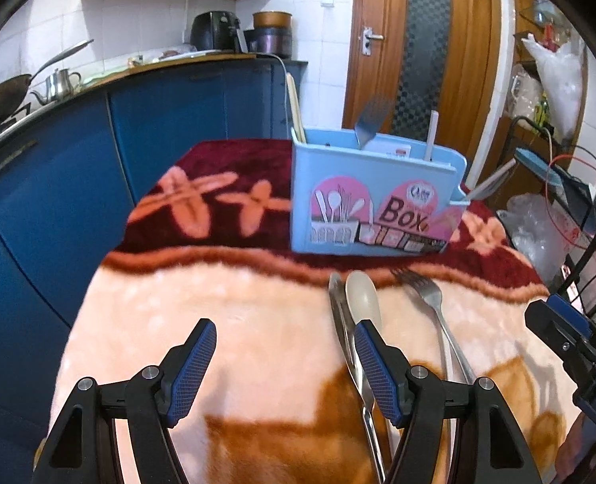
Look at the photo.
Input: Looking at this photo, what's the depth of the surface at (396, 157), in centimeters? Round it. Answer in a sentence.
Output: The depth of the surface at (396, 157) is 17 cm.
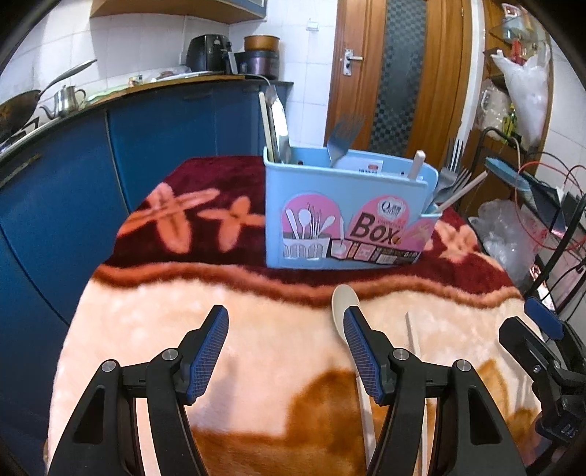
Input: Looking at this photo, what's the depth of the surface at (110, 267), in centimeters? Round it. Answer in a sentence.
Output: The depth of the surface at (110, 267) is 20 cm.
